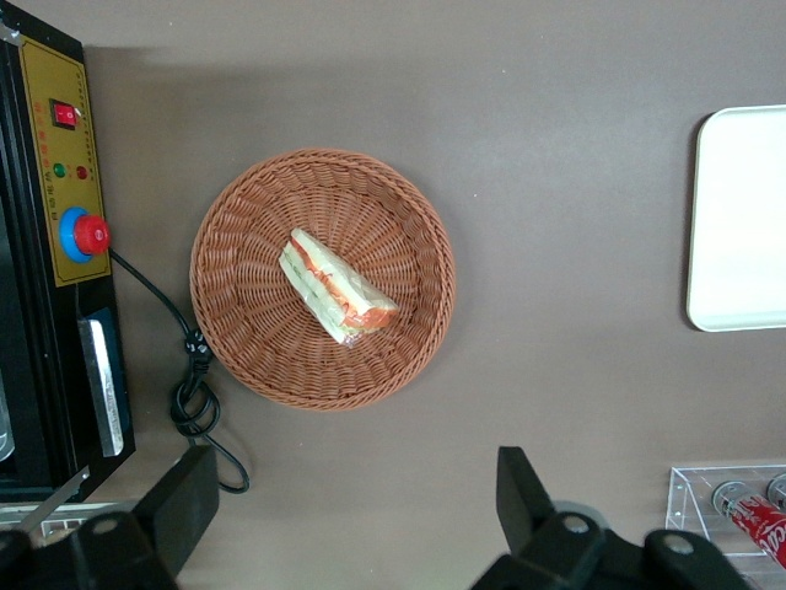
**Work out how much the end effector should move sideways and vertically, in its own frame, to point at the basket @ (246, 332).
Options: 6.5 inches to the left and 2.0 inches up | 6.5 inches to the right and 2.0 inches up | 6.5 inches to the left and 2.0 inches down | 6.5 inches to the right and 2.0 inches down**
6.5 inches to the left and 2.0 inches down

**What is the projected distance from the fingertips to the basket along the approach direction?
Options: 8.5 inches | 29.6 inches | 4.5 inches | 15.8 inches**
15.8 inches

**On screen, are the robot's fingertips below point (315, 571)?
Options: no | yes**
no

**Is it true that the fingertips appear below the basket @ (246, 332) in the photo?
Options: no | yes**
yes

